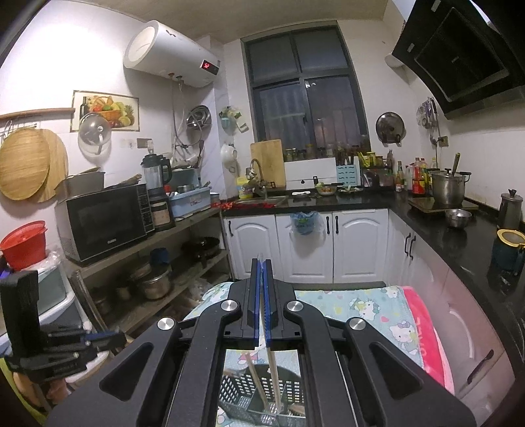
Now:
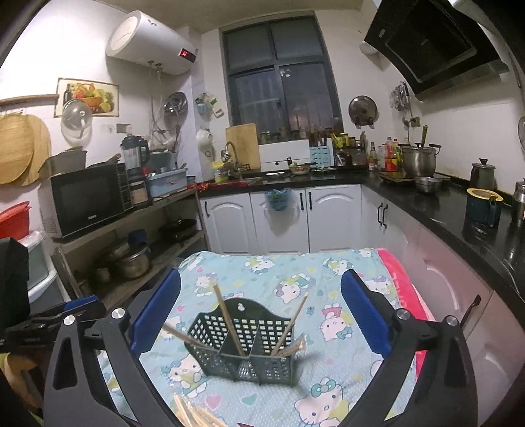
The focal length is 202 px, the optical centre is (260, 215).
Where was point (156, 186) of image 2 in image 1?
[178, 205]
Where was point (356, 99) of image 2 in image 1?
[383, 115]
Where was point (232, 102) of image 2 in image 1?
[257, 116]
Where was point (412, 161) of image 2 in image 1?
[441, 188]
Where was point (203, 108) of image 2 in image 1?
[227, 122]
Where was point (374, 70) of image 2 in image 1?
[401, 84]
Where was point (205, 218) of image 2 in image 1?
[228, 238]
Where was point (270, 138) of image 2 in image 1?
[296, 155]
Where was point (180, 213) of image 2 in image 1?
[204, 230]
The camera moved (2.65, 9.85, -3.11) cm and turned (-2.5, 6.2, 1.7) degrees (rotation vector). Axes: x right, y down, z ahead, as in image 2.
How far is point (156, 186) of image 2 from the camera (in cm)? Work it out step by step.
In image 1: (178, 205)
Lens distortion: too large to triangulate
Depth by eye ≈ 119.5 cm
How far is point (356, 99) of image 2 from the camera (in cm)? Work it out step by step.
In image 1: (383, 115)
Lens distortion: too large to triangulate
Depth by eye ≈ 150.3 cm
